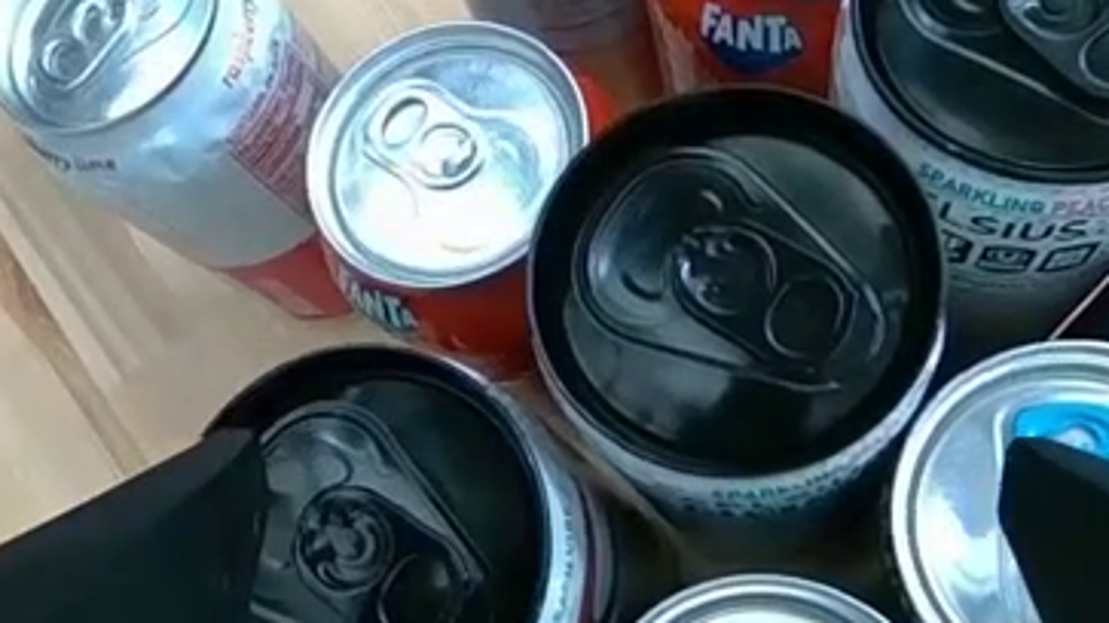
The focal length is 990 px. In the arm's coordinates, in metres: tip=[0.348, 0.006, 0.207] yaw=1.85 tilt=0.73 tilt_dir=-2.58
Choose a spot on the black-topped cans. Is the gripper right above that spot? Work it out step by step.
Black-topped cans: pixel (731, 303)
Where the gripper would land: (685, 493)
Offset right in the picture: about 0.008 m
Offset up in the picture: about 0.024 m
Picture right, in the arm's axes = (cos(yaw), sin(yaw)) = (cos(1.85), sin(1.85)) = (-0.276, 0.961)
Picture up, in the arm's axes = (-sin(yaw), cos(yaw)) = (-0.961, -0.276)
Move = offset right * picture right + offset up * picture up = 0.008 * (-0.276, 0.961) + 0.024 * (-0.961, -0.276) = (-0.025, 0.001) m
New position = tip + move = (0.348, 0.006) + (-0.025, 0.001) = (0.323, 0.007) m
Length of the move = sqrt((-0.025)^2 + 0.001^2) = 0.025 m
Lined up (within 0.02 m)? 0.025 >= 0.02, so no
